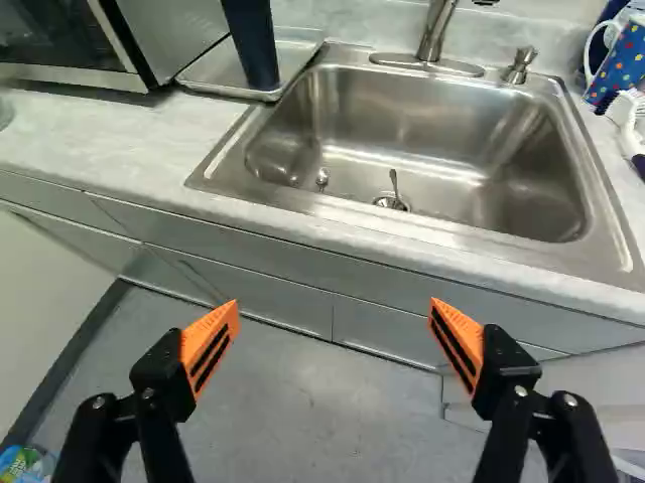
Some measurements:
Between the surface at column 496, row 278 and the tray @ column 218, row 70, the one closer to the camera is the surface at column 496, row 278.
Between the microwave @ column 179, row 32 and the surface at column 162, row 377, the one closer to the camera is the surface at column 162, row 377.
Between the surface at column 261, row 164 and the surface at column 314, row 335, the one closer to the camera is the surface at column 261, row 164.
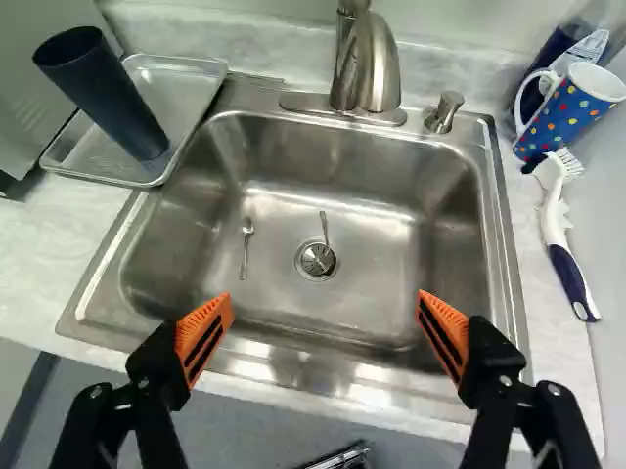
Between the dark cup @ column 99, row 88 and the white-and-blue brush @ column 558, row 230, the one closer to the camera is the dark cup.
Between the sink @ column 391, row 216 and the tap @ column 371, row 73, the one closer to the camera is the tap.
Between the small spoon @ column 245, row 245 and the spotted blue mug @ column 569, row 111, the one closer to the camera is the spotted blue mug.
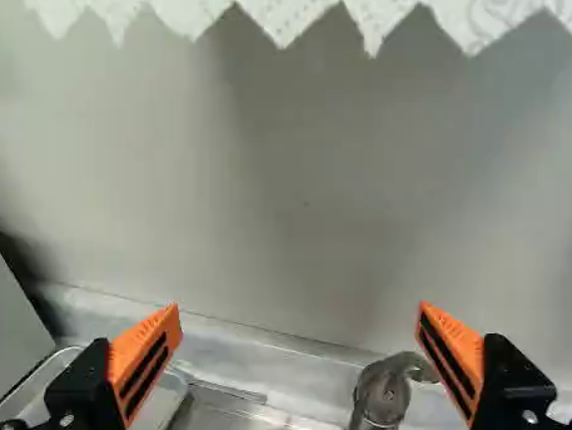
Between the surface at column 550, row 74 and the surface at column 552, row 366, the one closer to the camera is the surface at column 550, row 74.
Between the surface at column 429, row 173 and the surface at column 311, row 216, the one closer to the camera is the surface at column 429, row 173.
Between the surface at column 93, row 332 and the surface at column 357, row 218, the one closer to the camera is the surface at column 357, row 218.
